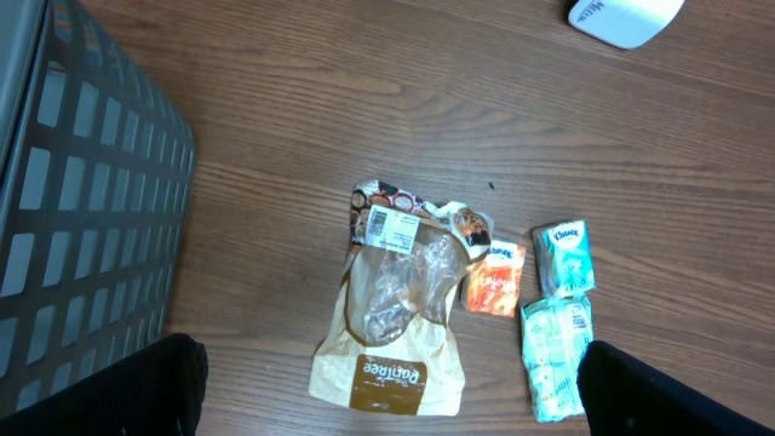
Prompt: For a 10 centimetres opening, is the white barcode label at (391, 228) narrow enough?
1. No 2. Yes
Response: 2

